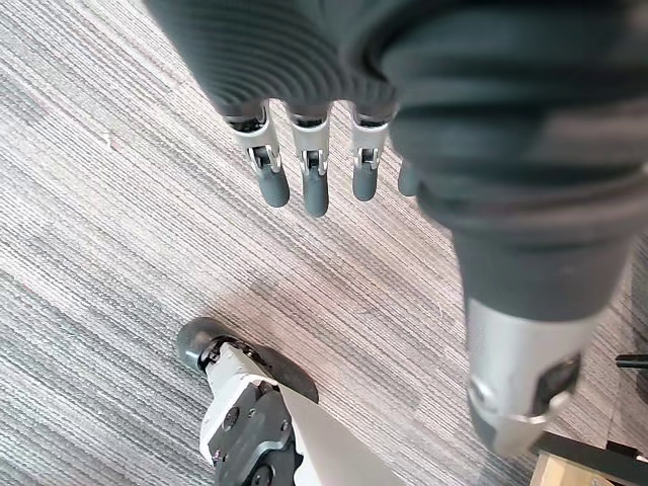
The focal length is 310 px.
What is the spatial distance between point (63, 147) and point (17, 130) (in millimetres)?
52

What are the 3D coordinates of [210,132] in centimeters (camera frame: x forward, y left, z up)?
(42.2, 16.9, 16.5)

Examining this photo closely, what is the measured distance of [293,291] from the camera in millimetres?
416

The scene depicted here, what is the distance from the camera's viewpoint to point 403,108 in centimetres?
5.5

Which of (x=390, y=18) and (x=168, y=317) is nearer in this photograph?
(x=390, y=18)

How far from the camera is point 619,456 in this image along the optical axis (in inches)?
11.41

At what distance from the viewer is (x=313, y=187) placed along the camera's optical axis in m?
0.161

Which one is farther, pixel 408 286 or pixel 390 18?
pixel 408 286

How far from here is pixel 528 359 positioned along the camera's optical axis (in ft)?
0.212

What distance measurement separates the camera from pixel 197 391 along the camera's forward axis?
37.1 centimetres

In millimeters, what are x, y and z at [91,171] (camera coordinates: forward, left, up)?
(376, 298, 99)

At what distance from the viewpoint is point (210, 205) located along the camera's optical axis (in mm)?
407

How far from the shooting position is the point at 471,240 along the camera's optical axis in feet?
0.183

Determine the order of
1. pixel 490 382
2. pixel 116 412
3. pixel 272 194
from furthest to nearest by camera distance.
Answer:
pixel 116 412, pixel 272 194, pixel 490 382

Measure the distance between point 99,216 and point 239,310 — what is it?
20.5 cm

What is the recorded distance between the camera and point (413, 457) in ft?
1.394

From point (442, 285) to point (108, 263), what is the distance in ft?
1.519

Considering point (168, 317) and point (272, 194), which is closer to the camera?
point (272, 194)

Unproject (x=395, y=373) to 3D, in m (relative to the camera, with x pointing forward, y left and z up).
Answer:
(0.436, -0.090, -0.174)

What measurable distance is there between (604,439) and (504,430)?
0.676m

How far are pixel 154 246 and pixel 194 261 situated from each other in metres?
0.052

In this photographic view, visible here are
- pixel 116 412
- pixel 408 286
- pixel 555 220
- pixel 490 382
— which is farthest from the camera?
pixel 408 286

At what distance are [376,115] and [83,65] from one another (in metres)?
0.473
